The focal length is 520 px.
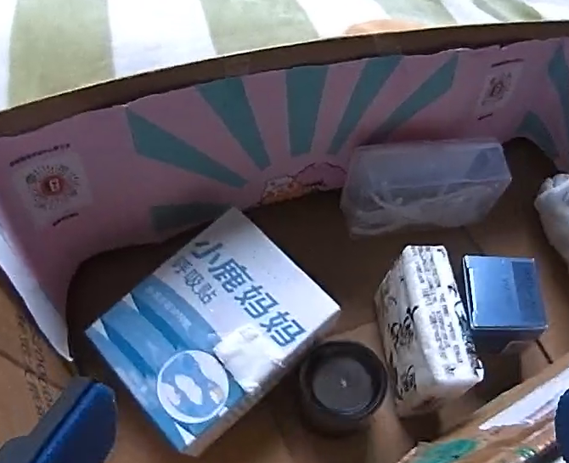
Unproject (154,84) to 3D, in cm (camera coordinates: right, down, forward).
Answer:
(-5.0, -5.5, 18.9)

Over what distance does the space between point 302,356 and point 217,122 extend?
10.1 cm

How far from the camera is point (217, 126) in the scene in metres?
0.214

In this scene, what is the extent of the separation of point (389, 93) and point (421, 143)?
30 mm

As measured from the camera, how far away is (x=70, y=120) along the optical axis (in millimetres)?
182

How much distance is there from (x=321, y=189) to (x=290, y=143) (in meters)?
0.042

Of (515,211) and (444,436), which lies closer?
(444,436)

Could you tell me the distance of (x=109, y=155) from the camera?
20.1cm

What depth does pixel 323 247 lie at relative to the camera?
10.33 inches

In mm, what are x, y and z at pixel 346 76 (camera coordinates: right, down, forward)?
(26, -67, 218)

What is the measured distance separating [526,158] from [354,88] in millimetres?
147

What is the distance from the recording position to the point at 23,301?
173mm

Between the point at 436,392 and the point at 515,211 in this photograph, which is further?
the point at 515,211

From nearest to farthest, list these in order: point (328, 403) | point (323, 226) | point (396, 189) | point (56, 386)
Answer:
point (56, 386) → point (328, 403) → point (396, 189) → point (323, 226)

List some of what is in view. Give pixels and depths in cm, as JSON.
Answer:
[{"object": "black jar", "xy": [342, 387], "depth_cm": 20.2}, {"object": "white-blue box", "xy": [215, 328], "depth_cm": 20.1}, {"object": "printed pack", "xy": [427, 328], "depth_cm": 19.7}, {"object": "blue cube", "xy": [504, 302], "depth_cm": 21.7}]

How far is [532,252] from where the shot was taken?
27.1cm

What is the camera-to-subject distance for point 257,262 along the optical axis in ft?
0.702

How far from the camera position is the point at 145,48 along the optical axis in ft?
1.050
